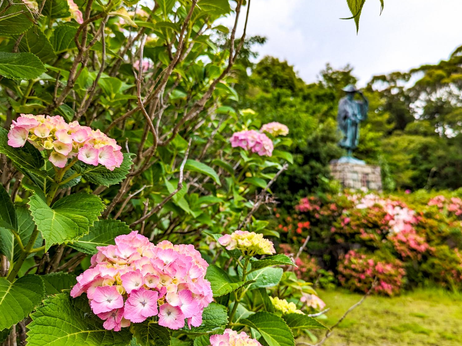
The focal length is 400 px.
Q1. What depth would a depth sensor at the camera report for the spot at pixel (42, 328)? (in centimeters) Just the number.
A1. 48.1

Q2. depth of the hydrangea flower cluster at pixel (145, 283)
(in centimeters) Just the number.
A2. 49.4

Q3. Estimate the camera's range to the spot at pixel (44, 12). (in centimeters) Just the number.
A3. 65.6

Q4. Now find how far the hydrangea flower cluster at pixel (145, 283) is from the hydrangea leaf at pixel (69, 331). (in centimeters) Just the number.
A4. 10.6

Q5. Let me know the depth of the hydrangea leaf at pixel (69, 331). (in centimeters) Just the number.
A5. 48.7

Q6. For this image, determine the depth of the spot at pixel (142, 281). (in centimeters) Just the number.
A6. 49.3

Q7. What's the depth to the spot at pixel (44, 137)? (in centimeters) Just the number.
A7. 52.2

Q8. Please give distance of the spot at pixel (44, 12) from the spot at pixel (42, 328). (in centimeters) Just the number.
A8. 49.3

